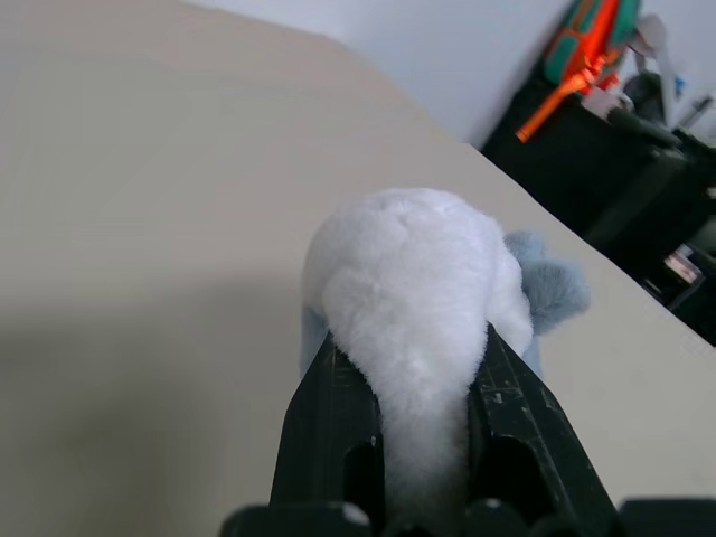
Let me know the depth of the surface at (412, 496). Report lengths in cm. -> It's roughly 6.2 centimetres from the lens.
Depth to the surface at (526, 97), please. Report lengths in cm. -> That's 99.1 centimetres.
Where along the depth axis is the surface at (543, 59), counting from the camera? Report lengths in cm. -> The camera is 97.6 centimetres from the surface at (543, 59).
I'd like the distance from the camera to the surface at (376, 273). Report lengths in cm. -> Depth: 7.5 centimetres.
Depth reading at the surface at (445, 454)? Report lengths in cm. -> 6.3 centimetres or so.
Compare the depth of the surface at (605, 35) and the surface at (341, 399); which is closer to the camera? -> The surface at (341, 399) is nearer the lens.
